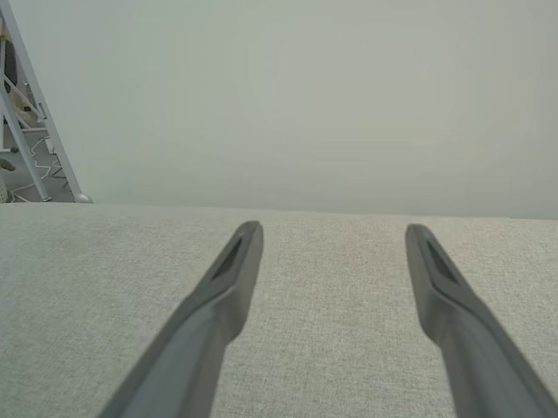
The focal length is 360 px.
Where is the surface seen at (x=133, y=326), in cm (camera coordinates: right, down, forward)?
(-11.7, 9.5, 30.8)

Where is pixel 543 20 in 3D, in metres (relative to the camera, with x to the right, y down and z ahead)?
(0.359, -0.257, 0.439)

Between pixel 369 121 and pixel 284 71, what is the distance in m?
0.16

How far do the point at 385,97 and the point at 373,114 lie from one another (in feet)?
0.11

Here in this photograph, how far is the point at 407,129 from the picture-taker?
1.869 feet

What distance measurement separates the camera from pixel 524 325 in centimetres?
25.7

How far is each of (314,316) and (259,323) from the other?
4.5 cm

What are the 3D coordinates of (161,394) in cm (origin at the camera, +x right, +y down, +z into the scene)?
(-1.9, 3.1, 6.3)

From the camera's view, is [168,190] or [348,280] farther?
[168,190]

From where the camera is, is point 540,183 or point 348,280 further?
point 540,183

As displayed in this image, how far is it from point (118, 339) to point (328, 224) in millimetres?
245

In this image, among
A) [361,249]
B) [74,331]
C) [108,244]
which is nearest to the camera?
[74,331]

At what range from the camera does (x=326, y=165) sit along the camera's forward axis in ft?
2.12

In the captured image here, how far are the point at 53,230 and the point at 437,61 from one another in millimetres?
573

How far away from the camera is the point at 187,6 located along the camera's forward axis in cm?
59.7

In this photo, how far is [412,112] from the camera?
1.817 ft

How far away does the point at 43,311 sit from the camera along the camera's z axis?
339mm

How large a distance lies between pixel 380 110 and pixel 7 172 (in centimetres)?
173.2

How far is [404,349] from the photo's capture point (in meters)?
0.25

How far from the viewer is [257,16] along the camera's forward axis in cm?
56.6

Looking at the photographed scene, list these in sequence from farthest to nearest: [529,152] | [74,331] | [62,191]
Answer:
1. [62,191]
2. [529,152]
3. [74,331]

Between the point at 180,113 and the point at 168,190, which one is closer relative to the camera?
the point at 180,113

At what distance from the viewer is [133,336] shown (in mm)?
298
